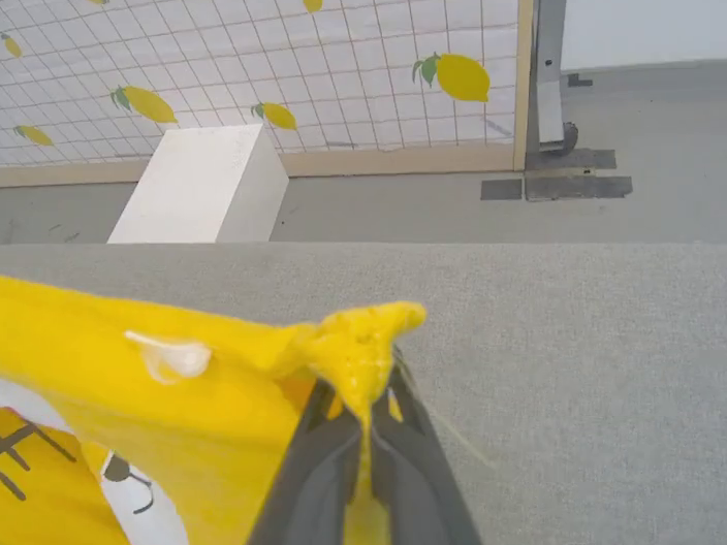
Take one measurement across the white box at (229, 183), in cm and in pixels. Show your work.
True size ≈ 30.0 cm
Edge pixels: (136, 187), (288, 181)
Size in the image = √((288 − 136)² + (187 − 181)²) = 152 px
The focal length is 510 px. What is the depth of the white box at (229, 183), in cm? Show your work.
Distance = focal length × true size / size in the image = 510 × 30.0 / 152 = 100.7 cm
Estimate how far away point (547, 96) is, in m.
0.926
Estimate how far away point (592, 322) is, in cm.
37.6
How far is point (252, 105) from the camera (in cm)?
95.9
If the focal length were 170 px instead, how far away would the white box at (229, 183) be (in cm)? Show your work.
Distance = focal length × true size / size in the image = 170 × 30.0 / 152 = 33.6 cm
